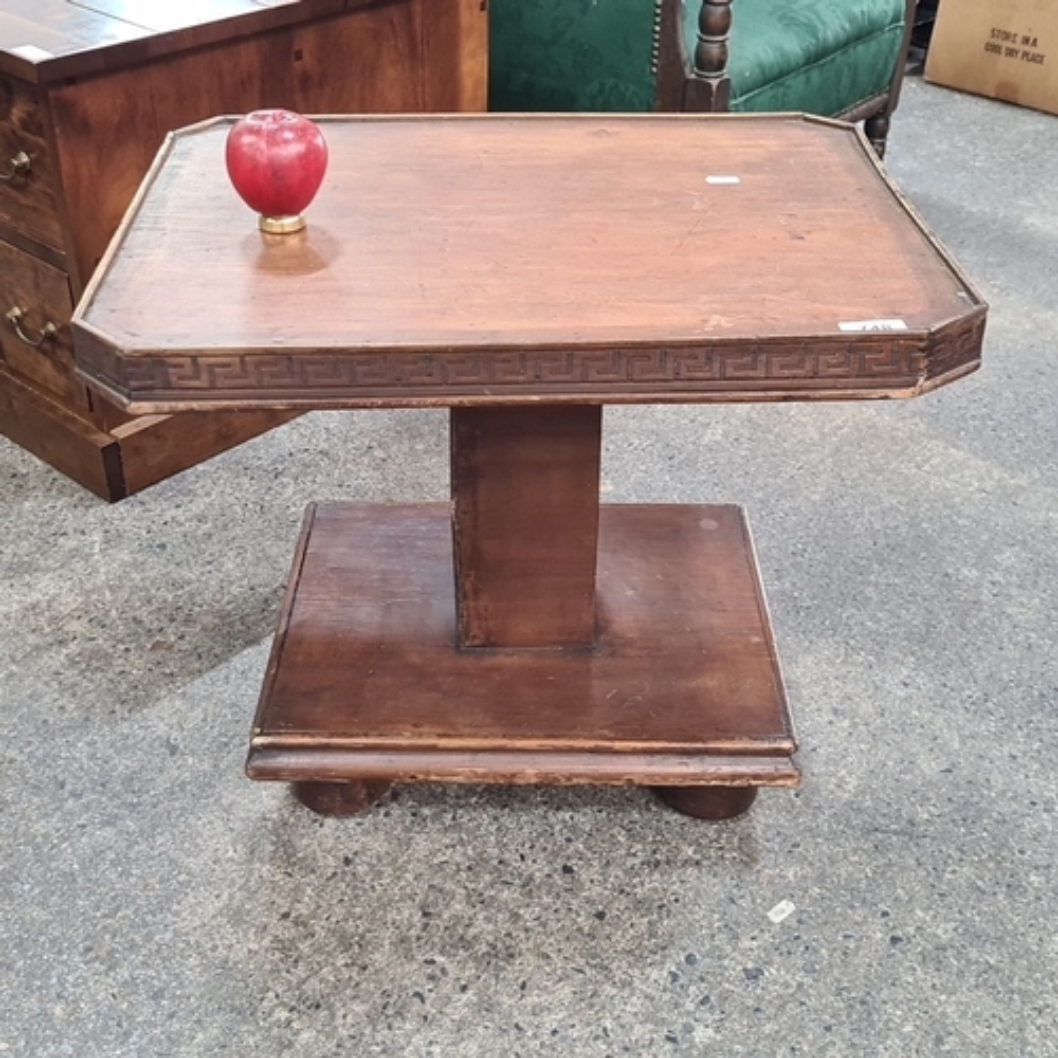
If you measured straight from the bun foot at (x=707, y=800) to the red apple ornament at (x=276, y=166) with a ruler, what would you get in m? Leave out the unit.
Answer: 0.6
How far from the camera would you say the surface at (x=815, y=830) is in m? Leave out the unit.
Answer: 1.6
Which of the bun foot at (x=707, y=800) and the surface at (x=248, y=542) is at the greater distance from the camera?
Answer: surface at (x=248, y=542)
